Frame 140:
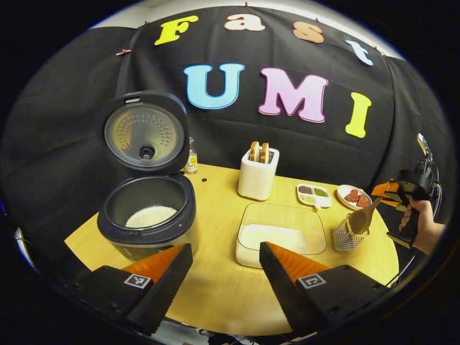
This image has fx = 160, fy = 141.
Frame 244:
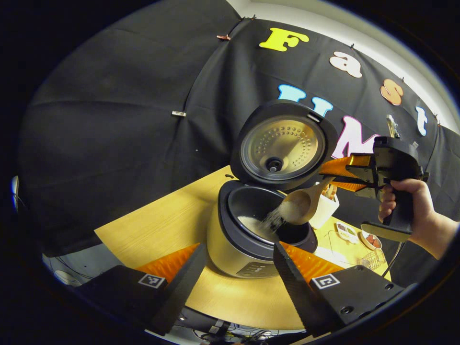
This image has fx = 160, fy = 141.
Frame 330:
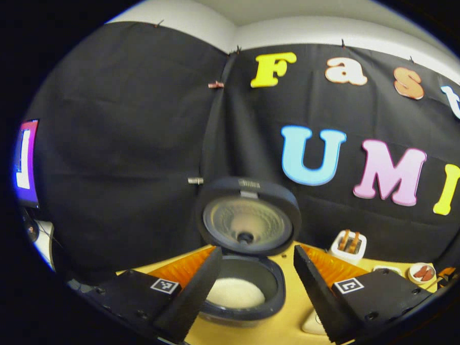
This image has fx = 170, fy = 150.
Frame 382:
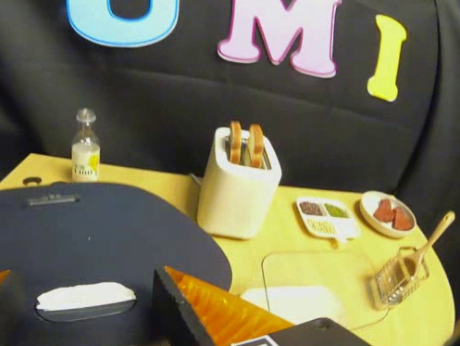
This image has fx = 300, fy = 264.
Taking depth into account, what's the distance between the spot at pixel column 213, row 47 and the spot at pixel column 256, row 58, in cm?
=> 11.8
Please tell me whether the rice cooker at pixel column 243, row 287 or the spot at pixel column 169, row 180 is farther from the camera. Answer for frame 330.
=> spot at pixel column 169, row 180
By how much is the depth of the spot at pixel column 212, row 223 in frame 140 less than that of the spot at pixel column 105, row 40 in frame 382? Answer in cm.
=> 17.7
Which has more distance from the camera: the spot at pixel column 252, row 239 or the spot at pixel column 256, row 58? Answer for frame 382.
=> spot at pixel column 256, row 58
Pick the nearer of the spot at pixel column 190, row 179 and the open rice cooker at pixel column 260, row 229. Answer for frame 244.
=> open rice cooker at pixel column 260, row 229
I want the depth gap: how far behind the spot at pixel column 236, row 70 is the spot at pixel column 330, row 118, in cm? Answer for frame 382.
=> 11.3
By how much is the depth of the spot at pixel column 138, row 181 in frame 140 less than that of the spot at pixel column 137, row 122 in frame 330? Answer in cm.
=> 34.3
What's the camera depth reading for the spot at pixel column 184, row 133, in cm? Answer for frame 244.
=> 90.5
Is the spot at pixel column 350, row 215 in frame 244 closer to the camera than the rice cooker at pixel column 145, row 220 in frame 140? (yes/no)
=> No
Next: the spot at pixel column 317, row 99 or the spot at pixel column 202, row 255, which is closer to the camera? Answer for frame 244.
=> spot at pixel column 202, row 255
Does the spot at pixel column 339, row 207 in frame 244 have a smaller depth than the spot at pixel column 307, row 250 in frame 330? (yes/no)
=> No
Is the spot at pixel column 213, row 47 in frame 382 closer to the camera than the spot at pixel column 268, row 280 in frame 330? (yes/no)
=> No
